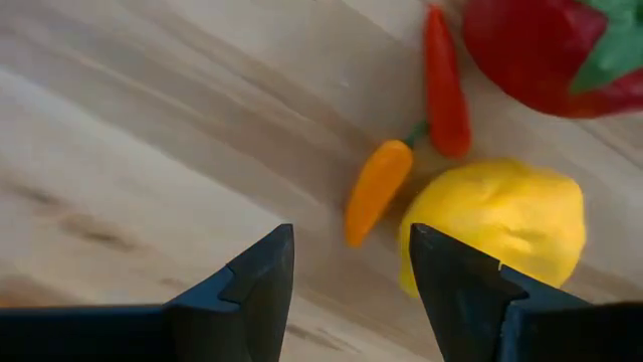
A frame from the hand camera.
Would you say the red fruit at (548, 45) or the small orange pepper is farther from the gripper's fingertips? red fruit
Which sideways direction should the gripper take to stay clear of the yellow fruit at (507, 223)? left
To reach the yellow fruit at (507, 223), which vertical direction in the picture must the red fruit at (548, 45) travel? down
